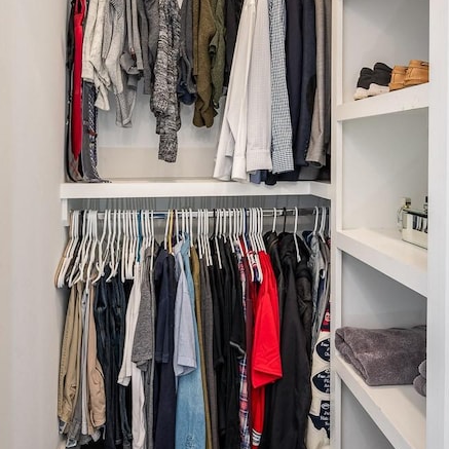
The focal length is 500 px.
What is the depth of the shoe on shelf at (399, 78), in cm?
128.7
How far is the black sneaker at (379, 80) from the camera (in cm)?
154.8
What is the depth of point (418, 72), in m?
1.204
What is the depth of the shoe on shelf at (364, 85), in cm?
158.7
